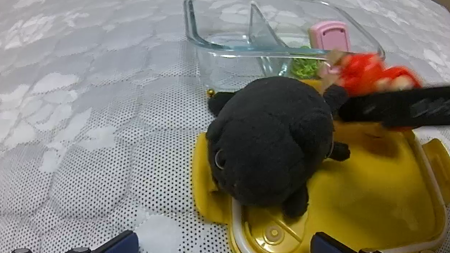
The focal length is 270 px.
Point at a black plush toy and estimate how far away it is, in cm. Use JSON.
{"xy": [270, 143], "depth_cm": 13.4}
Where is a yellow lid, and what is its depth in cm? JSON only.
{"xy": [368, 197], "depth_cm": 18.8}
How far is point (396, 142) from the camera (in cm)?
22.1
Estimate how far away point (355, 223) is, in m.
0.176
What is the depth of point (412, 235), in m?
0.171
